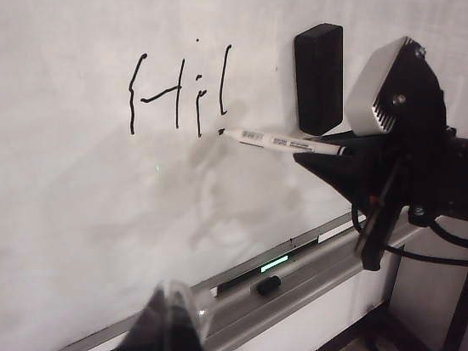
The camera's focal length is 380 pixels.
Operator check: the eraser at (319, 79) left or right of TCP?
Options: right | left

right

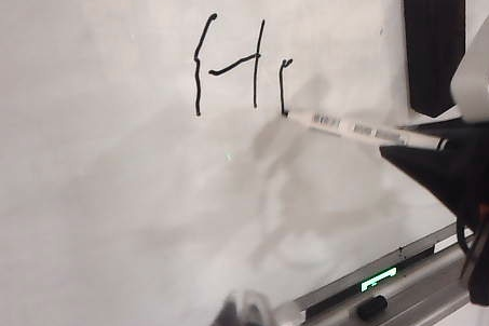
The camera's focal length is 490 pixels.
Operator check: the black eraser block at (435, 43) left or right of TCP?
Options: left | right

right

